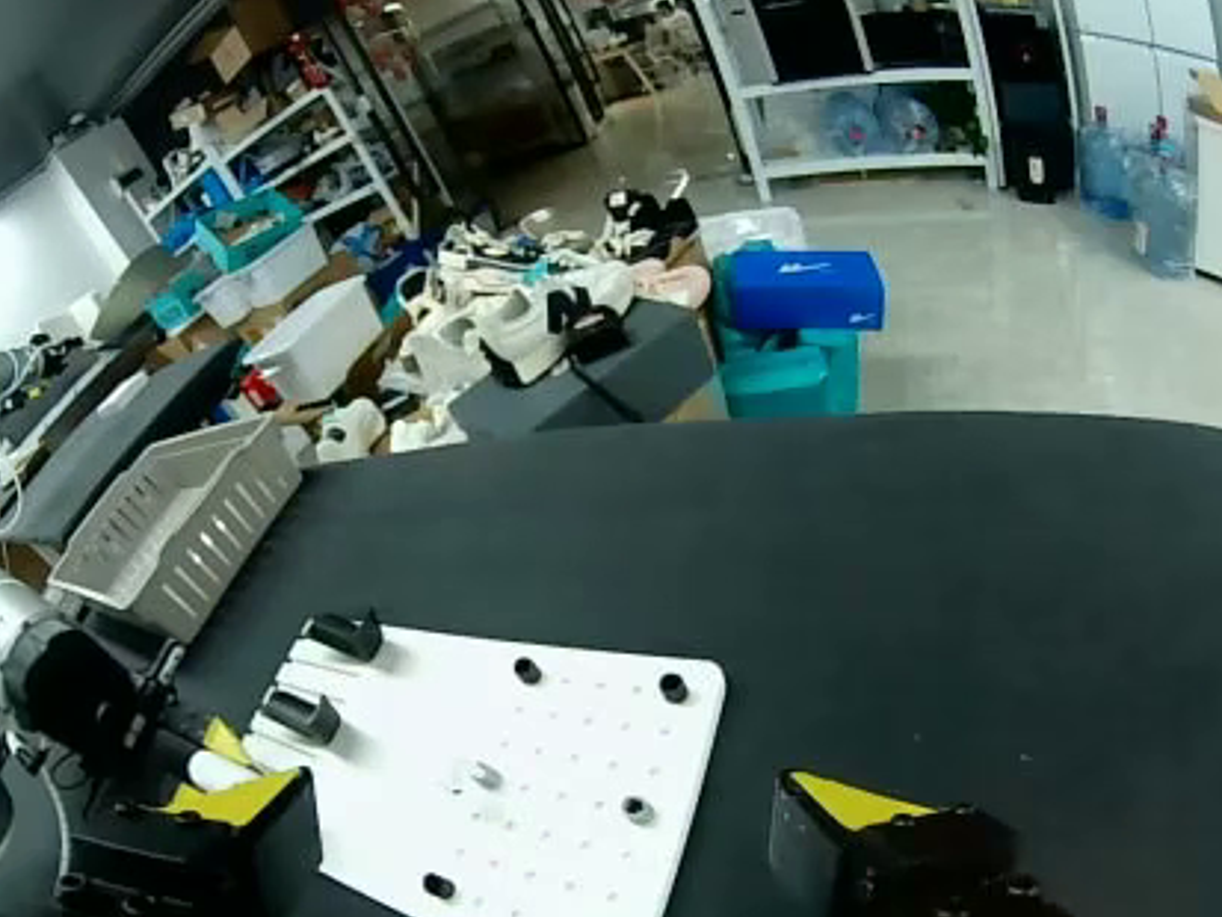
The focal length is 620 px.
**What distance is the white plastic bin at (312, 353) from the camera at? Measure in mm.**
Around 1678 mm.

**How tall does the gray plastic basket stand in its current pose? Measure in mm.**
Around 81 mm.

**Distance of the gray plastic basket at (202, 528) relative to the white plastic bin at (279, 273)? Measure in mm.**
Around 2356 mm.

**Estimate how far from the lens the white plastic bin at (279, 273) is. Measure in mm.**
Around 2354 mm.

